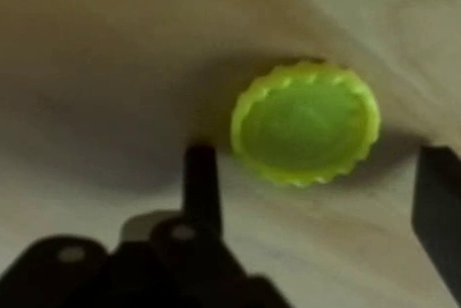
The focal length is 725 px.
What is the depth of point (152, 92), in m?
0.155
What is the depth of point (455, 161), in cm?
15.4
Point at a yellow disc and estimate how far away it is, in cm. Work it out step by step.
Position in the image: (305, 125)
Endpoints: (231, 115), (379, 132)
Size in pixels = √((379 - 231)² + (132 - 115)²) = 149 px
Physical size ≈ 3.2 cm
Distance from the camera = focal length · physical size / size in pixels = 725 · 3.2 / 149 = 15.6 cm
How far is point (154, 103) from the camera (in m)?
0.157
